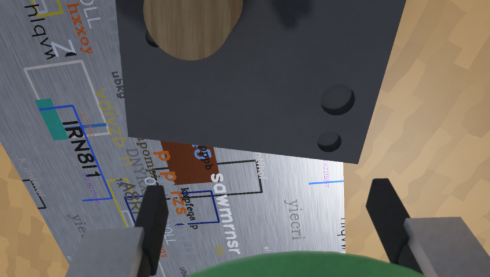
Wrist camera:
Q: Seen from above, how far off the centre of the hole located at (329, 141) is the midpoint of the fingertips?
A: 1.8in
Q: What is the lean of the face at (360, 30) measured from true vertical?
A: 90 deg
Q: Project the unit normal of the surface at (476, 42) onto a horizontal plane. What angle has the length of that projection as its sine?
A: 0 deg
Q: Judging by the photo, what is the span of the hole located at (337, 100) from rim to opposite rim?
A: 0.8in
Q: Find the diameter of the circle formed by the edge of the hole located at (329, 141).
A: 0.6in
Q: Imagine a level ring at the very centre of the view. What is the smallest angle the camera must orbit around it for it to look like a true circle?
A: 29 deg
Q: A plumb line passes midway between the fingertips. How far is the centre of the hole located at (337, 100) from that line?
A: 1.5in
